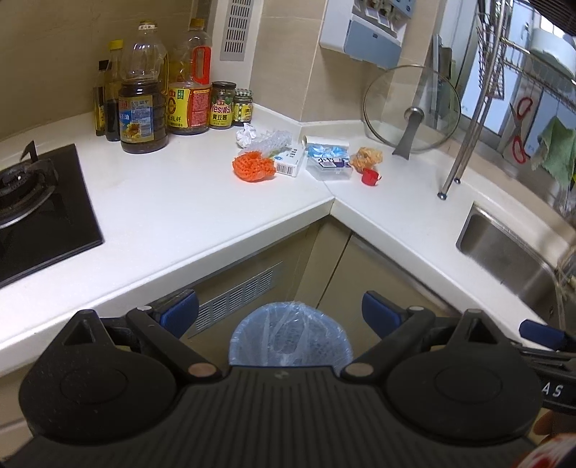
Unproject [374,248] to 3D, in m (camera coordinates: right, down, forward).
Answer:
(0.177, 0.038, 0.485)

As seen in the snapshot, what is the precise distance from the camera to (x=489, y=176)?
69.5 centimetres

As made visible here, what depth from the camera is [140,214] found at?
14.12 inches

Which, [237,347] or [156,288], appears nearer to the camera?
[156,288]

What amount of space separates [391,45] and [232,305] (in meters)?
0.777

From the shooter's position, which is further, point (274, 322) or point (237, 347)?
point (274, 322)

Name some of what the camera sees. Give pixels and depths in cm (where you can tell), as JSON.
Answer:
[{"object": "red cap", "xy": [370, 176], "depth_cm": 55.3}, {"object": "orange mesh ball", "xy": [252, 167]}, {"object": "clear plastic case", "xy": [329, 167]}, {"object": "small white box", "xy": [288, 163], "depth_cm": 51.2}, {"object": "tan wrapper", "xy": [367, 157], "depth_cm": 57.5}, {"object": "blue bag", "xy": [289, 336], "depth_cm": 59.7}]

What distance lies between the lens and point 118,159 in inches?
18.74

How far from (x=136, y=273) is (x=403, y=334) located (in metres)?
0.290

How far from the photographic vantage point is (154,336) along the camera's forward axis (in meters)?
0.073

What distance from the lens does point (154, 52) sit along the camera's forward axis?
0.405 meters

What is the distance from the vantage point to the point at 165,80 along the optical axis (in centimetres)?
46.7

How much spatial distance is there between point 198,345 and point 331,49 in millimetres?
740

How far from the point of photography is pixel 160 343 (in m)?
0.070

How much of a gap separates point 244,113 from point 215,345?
60.1cm

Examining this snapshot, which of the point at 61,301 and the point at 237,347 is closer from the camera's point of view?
the point at 61,301

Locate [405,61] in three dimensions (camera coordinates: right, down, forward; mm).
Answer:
(448, -602, 758)

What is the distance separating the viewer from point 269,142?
0.510m
